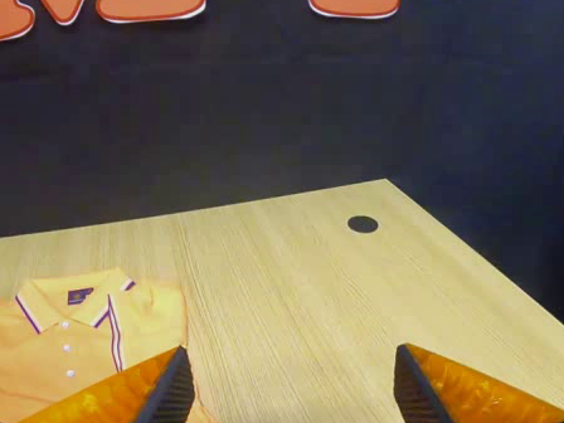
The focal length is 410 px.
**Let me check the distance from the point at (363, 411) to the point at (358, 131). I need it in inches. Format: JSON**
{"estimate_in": 20.6}

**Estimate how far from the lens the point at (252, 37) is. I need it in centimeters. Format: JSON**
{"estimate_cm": 53.1}

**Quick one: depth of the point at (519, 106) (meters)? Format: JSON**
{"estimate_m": 0.603}

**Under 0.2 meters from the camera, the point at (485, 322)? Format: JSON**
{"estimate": false}

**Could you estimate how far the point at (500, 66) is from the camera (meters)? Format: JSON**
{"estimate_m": 0.602}

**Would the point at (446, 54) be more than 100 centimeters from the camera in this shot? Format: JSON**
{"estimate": false}

